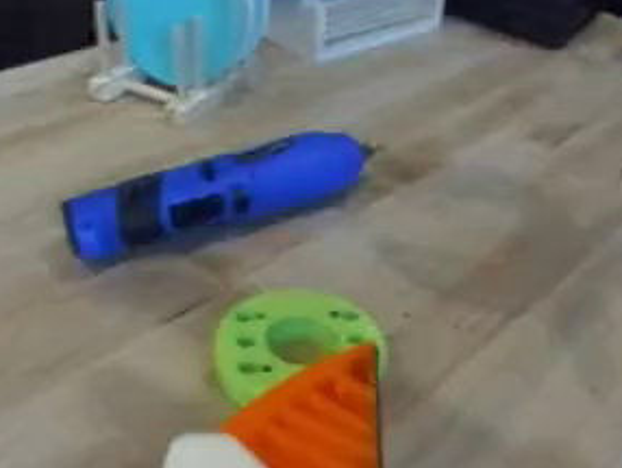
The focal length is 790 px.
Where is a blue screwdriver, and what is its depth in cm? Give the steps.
Position in the image: (242, 188)
Edge pixels: (210, 157), (229, 224)
Apparent size = sqrt((229 - 210)^2 + (224 - 157)^2) = 70 px
Physical size: about 4.3 cm
Distance from the camera = focal length * physical size / apparent size = 790 * 4.3 / 70 = 48.5 cm
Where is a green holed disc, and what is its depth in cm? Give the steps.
Position in the image: (285, 327)
Edge pixels: (214, 358), (373, 320)
Apparent size = sqrt((373 - 214)^2 + (358 - 320)^2) = 163 px
Physical size: about 8.9 cm
Distance from the camera = focal length * physical size / apparent size = 790 * 8.9 / 163 = 43.1 cm
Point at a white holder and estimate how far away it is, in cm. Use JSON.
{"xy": [116, 81], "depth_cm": 62.9}
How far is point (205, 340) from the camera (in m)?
0.436
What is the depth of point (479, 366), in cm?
45.2
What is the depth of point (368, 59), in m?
0.760
